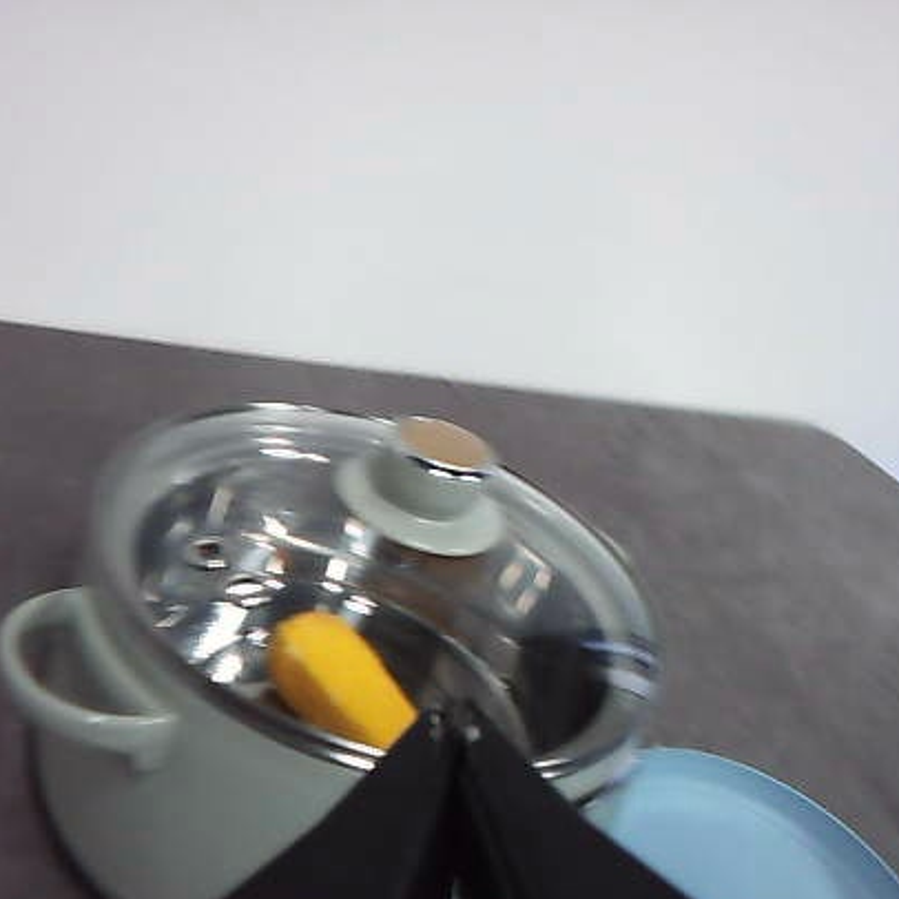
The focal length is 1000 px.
### Tell me the sideways offset of the corn relative to the end effector.
A) 5.1 cm to the right
B) 5.1 cm to the left
B) 5.1 cm to the left

### In a straight line, how far is the lid at <266, 512> from the fingertips?
A) 18.7 cm
B) 32.9 cm
C) 57.9 cm
B) 32.9 cm

### The corn — how far ahead of the fingertips along the approach axis?
A) 26.0 cm
B) 50.2 cm
A) 26.0 cm

